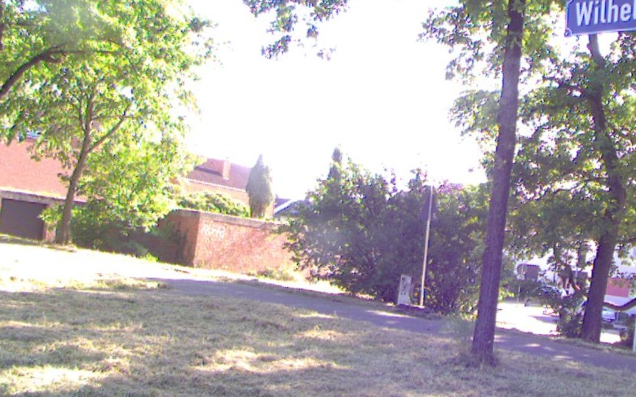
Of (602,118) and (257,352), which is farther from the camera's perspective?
(602,118)

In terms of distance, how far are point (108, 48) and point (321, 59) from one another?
425 inches

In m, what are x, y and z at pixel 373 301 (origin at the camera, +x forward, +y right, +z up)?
(22.49, 1.58, -2.78)

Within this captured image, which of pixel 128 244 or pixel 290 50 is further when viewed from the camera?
pixel 128 244

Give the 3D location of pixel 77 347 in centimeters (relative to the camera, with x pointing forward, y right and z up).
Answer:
(792, -225, -138)

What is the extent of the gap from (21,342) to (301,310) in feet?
26.2

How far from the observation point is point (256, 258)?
34016 millimetres

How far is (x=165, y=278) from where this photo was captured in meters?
21.6

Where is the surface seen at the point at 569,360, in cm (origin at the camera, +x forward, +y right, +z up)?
(1318, 429, -266)

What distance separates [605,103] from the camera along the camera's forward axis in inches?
929

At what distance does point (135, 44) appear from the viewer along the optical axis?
19.1 meters

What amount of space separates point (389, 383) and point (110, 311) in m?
5.45

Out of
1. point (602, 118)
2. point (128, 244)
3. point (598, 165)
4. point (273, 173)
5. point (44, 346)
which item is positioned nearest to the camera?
point (44, 346)

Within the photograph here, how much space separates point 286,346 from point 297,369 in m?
1.96

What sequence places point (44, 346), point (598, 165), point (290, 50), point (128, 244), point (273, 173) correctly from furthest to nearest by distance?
point (273, 173), point (128, 244), point (598, 165), point (290, 50), point (44, 346)

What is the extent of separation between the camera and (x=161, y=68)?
20.2 metres

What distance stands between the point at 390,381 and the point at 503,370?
7.99ft

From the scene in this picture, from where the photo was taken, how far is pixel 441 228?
22.8 meters

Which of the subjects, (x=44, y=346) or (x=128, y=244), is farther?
(x=128, y=244)

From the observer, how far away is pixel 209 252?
105 feet

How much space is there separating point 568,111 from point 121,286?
15.0 meters

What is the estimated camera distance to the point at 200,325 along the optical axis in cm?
1137

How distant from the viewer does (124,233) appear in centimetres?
3054
